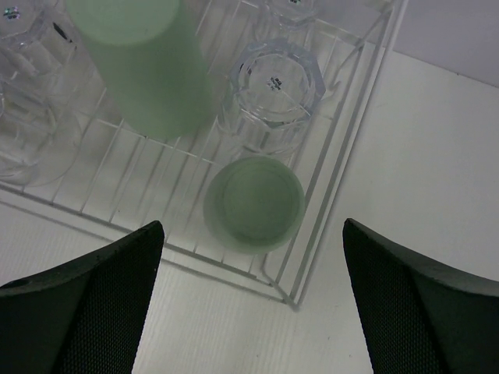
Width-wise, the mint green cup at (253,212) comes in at 60 mm.
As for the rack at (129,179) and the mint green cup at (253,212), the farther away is the rack.
